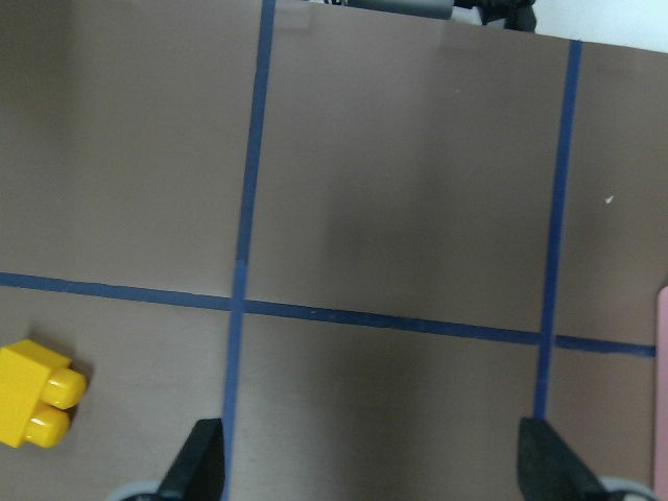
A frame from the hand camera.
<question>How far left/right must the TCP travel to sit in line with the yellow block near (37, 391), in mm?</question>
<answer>225 millimeters to the left</answer>
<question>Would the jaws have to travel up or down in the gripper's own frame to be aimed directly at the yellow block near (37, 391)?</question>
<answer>Down</answer>
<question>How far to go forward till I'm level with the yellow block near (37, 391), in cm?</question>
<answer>About 17.2 centimeters</answer>
